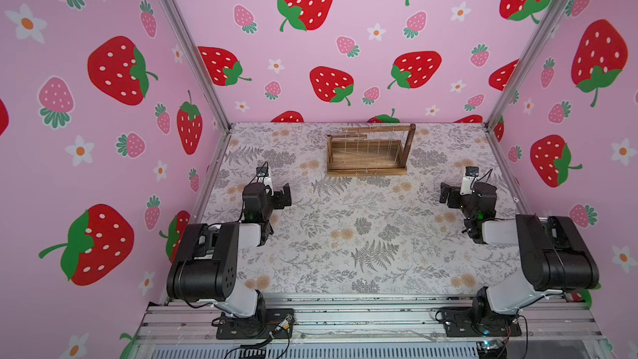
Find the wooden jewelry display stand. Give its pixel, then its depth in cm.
(359, 151), 115.4 cm
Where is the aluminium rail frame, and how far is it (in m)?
(183, 331), 0.753 m
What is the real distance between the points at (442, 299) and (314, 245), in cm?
41.7
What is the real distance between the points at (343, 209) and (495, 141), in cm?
77.0
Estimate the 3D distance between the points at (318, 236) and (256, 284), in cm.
23.0
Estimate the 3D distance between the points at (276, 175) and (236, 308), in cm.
55.4
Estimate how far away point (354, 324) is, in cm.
76.5
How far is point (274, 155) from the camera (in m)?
1.132
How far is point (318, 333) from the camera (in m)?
0.743
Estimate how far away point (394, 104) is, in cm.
119.5
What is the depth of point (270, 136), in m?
1.204
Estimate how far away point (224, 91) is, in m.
1.128
